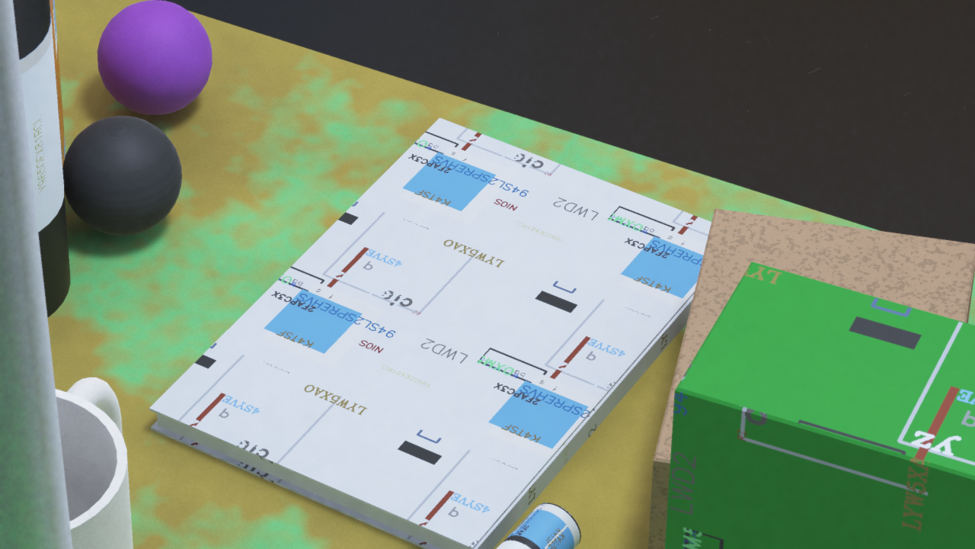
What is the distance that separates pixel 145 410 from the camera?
4.221 ft

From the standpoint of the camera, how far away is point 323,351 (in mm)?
1296

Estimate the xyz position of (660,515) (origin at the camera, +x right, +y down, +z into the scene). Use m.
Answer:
(0.056, 0.077, 1.209)

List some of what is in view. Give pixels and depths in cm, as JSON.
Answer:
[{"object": "book", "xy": [445, 341], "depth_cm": 130.1}]

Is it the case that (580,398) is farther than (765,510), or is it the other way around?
(580,398)

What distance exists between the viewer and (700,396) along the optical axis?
1.028 m

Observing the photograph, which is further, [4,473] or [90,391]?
[90,391]

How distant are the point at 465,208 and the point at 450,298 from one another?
0.050 meters

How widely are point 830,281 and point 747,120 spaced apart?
1.218m

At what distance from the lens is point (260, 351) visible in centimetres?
129.6

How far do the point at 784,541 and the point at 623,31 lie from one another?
1.516 meters

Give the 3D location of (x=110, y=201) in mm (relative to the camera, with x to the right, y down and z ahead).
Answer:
(-133, -26, 1330)

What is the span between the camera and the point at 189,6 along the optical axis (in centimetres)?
256.0

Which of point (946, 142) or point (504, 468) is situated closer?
point (504, 468)

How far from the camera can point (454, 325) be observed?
4.289 feet

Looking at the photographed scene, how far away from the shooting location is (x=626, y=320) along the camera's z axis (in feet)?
4.300

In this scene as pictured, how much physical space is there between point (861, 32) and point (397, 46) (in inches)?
12.40

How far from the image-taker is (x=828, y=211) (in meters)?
2.402
